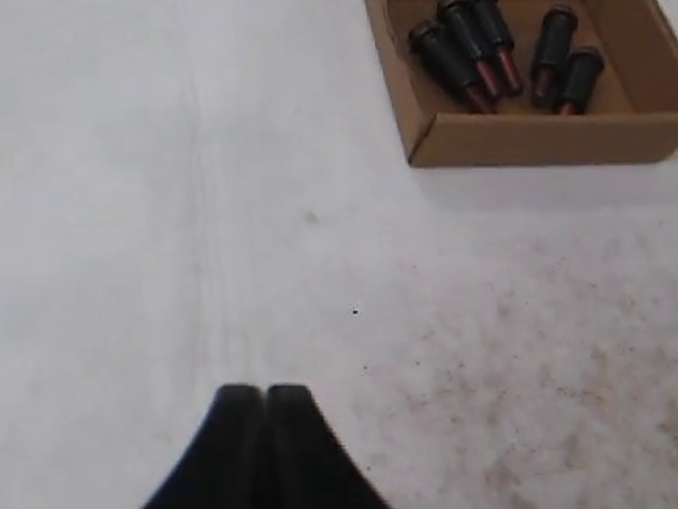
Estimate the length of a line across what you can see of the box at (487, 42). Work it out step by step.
Actual span ~ 16.9 cm
Opposite edges: (376, 44), (676, 40)
Span in the image = sqrt((676 - 376)**2 + (44 - 40)**2) = 300 px
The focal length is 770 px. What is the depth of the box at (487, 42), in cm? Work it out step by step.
Distance = focal length * actual span / span in the image = 770 * 16.9 / 300 = 43.4 cm
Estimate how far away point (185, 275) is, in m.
0.36
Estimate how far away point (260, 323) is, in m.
0.35
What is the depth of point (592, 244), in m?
0.40
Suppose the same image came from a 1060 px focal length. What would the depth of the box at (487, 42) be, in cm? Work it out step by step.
Distance = focal length * actual span / span in the image = 1060 * 16.9 / 300 = 59.7 cm
